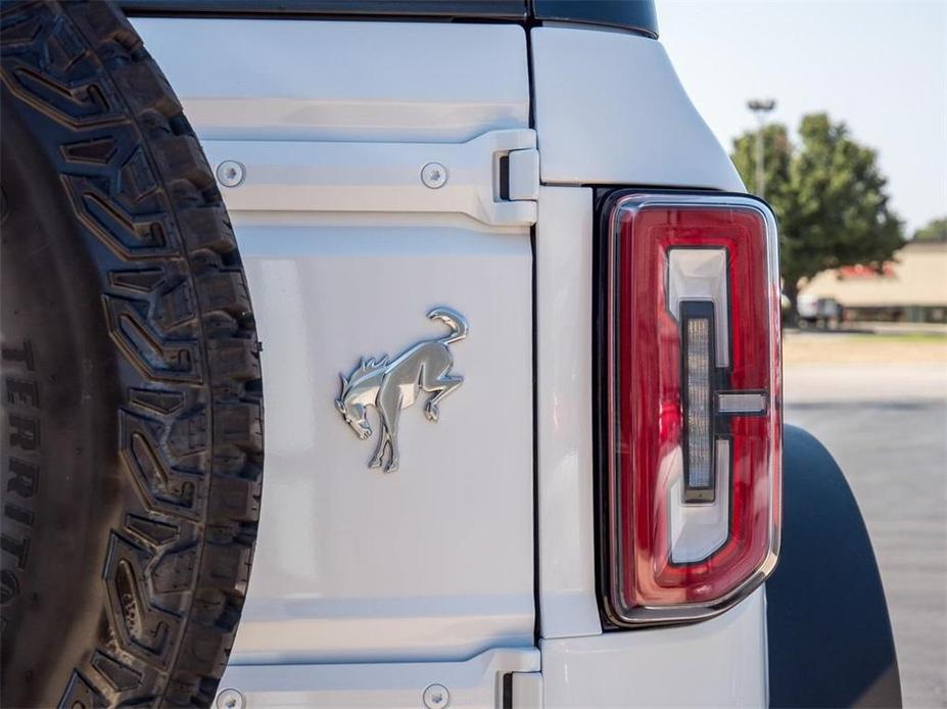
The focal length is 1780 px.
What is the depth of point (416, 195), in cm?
154.2
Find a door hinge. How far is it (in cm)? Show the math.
Position in the image: (386, 175)
Endpoints: (215, 169), (536, 178)
Span in the image = sqrt((536 - 215)^2 + (178 - 169)^2) = 321 px
Actual span: about 27.9 cm
Depth = focal length * actual span / span in the image = 1780 * 27.9 / 321 = 154.7 cm
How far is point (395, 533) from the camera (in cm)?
155.2
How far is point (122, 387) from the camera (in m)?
1.378
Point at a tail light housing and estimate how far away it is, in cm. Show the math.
Position in the image: (688, 404)
Endpoints: (684, 618), (694, 195)
Span in the image = sqrt((694 - 684)^2 + (618 - 195)^2) = 423 px
Actual span: about 36.9 cm
Depth = focal length * actual span / span in the image = 1780 * 36.9 / 423 = 155.3 cm
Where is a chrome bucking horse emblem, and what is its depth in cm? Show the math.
Position in the image: (400, 385)
Endpoints: (358, 434), (464, 318)
Span in the image = sqrt((464 - 358)^2 + (434 - 318)^2) = 157 px
Actual span: about 13.6 cm
Depth = focal length * actual span / span in the image = 1780 * 13.6 / 157 = 154.2 cm
